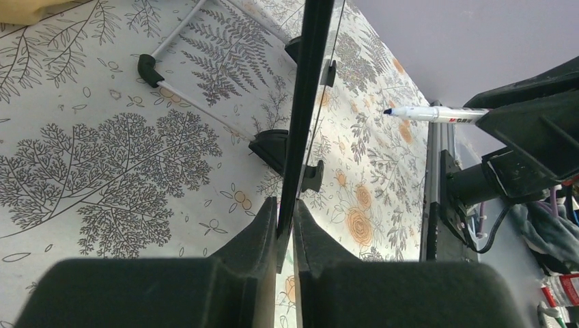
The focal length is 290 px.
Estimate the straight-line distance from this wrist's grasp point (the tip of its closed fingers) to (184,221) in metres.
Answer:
0.078

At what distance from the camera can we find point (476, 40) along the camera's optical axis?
0.637 meters

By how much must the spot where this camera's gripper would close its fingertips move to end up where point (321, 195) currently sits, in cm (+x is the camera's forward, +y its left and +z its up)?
(13.9, -3.3, -0.9)

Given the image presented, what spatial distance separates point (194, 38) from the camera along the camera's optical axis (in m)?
0.261

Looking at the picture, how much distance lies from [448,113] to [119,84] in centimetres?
21.2

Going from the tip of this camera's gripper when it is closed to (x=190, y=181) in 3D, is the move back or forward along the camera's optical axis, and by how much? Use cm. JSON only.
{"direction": "forward", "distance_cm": 5.2}

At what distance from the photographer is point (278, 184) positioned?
25.6cm

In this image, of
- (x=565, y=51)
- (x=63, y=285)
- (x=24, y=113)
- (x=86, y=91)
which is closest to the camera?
(x=63, y=285)

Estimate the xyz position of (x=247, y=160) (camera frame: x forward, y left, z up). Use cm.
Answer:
(24.4, 3.6, 0.6)

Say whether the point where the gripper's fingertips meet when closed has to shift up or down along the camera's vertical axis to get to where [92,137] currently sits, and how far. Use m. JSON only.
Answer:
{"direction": "up", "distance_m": 0.036}

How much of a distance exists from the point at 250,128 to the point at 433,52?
23.72 inches

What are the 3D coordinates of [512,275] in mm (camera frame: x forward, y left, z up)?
(570, -435, -212)

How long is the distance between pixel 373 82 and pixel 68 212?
0.472 m

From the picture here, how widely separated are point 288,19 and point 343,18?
0.191 metres

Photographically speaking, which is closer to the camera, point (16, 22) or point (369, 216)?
point (16, 22)

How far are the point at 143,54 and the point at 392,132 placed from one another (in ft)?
1.239

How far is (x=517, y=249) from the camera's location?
66.8 centimetres

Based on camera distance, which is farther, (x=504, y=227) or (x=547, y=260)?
(x=547, y=260)

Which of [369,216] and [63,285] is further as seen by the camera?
[369,216]

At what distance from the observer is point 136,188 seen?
0.579 feet

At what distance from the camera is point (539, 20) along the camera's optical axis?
0.581 metres

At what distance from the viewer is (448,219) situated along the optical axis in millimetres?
448

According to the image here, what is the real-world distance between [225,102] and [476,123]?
0.189m

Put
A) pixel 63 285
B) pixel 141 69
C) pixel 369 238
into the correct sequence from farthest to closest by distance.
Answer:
pixel 369 238
pixel 141 69
pixel 63 285

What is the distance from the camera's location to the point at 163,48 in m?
0.231

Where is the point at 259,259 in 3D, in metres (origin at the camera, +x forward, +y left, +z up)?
(0.075, 0.008, -0.023)

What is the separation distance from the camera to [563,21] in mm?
571
